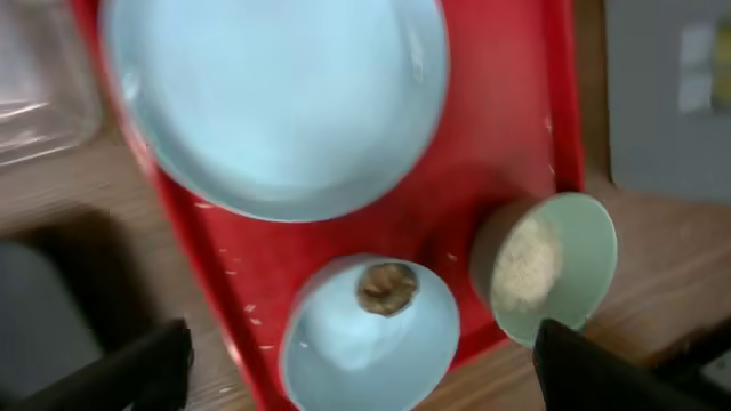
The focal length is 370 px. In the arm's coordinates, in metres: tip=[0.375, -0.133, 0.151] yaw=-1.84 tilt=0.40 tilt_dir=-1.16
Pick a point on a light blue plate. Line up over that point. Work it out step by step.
Light blue plate: at (280, 91)
Spot straight below the gripper: (291, 217)
Error right in the image ≈ -0.003 m
Error up in the image ≈ 0.074 m
Image right, in the arm's axes = (cos(yaw), sin(yaw)) = (cos(-1.84), sin(-1.84)) = (-0.266, -0.964)
Image up, in the arm's axes = (-sin(yaw), cos(yaw)) = (0.964, -0.266)
Move = error right · image right + error up · image up = -0.003 · (-0.266, -0.964) + 0.074 · (0.964, -0.266) = (0.072, -0.017) m
Goal = tip + move = (0.375, -0.133) + (0.072, -0.017) = (0.447, -0.150) m
Distance to move = √(0.072² + (-0.017)²) = 0.074 m
Lined up to begin with (within 0.02 m)? 0.074 ≥ 0.02, so no
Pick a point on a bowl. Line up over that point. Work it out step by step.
Bowl: at (575, 215)
Spot straight below the gripper: (291, 217)
Error right in the image ≈ 0.222 m
Error up in the image ≈ -0.012 m
Image right, in the arm's axes = (cos(yaw), sin(yaw)) = (cos(-1.84), sin(-1.84)) = (-0.266, -0.964)
Image up, in the arm's axes = (-sin(yaw), cos(yaw)) = (0.964, -0.266)
Move = error right · image right + error up · image up = 0.222 · (-0.266, -0.964) + (-0.012) · (0.964, -0.266) = (-0.071, -0.211) m
Goal = tip + move = (0.375, -0.133) + (-0.071, -0.211) = (0.304, -0.344) m
Distance to move = √((-0.071)² + (-0.211)²) = 0.223 m
Lined up to begin with (within 0.02 m)? 0.223 ≥ 0.02, so no
